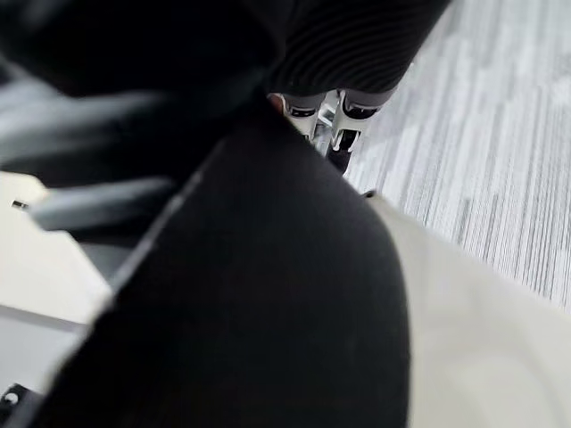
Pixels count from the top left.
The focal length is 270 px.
Can you tell me which is farther away, point [474, 285] or point [298, 173]?
1: point [298, 173]
2: point [474, 285]
2
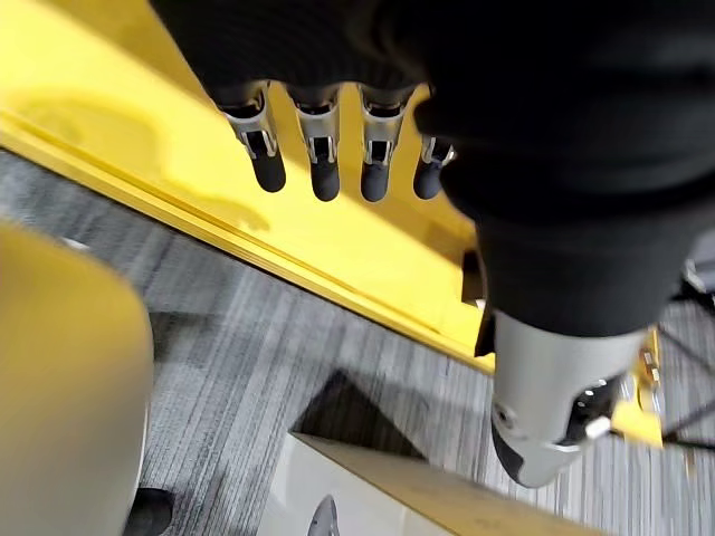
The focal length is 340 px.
Can you tell me which is farther away, point [47, 395] or point [421, 394]?
1: point [47, 395]
2: point [421, 394]
2
